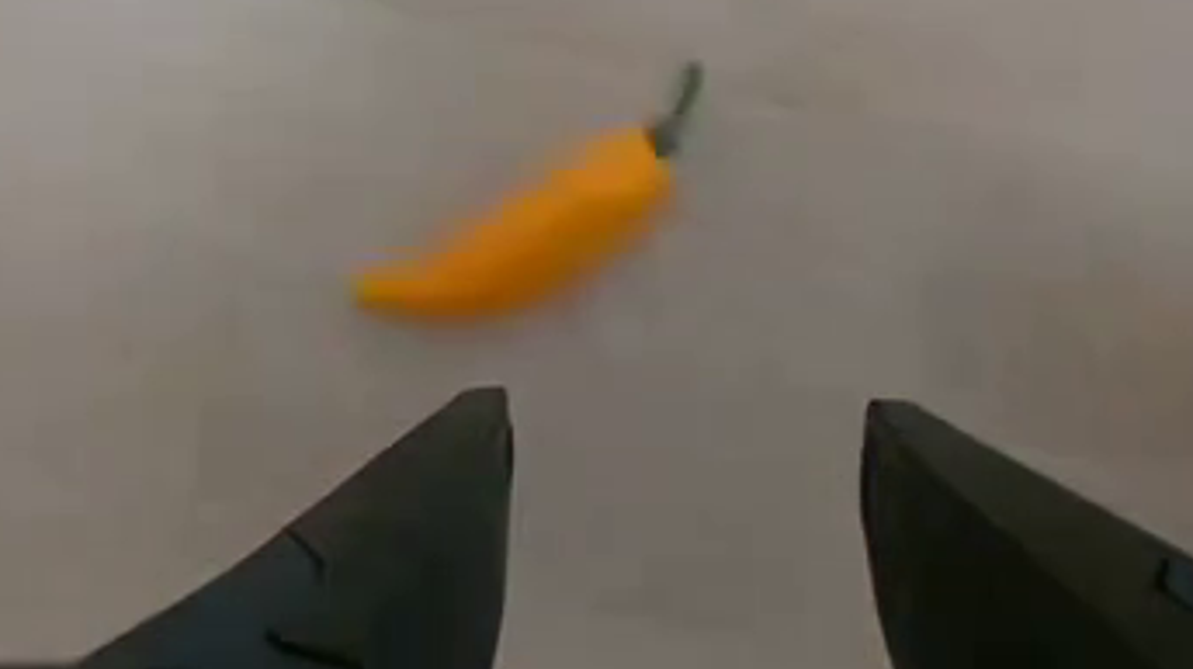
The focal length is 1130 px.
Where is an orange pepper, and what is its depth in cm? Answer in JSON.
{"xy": [528, 223], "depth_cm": 17.0}
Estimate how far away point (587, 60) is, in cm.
17.3
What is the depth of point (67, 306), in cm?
17.6
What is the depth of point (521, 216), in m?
0.17
